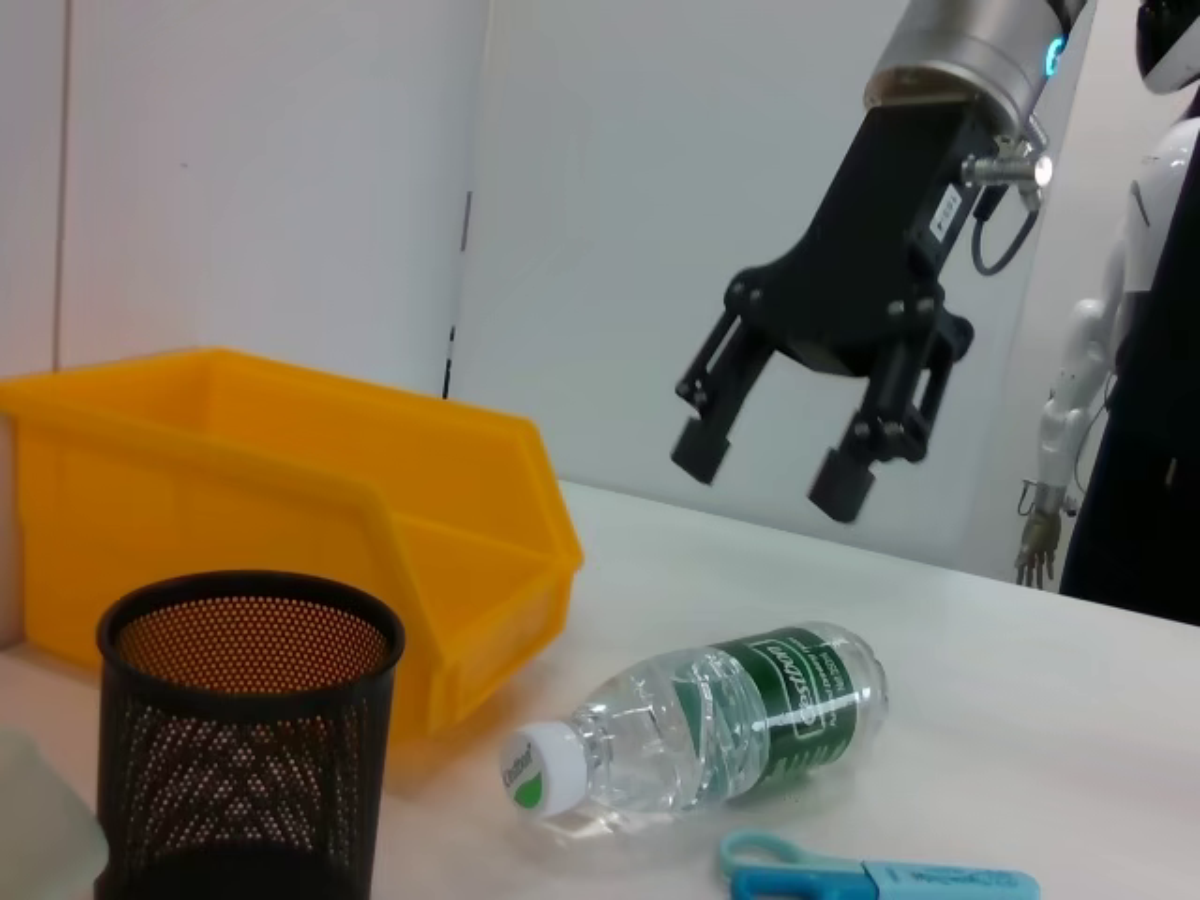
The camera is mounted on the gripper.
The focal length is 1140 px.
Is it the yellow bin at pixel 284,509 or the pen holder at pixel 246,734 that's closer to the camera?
The pen holder sits closer.
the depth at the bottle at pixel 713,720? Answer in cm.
Close to 43.1 cm.
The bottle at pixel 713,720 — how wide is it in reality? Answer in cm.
6.0 cm, roughly.
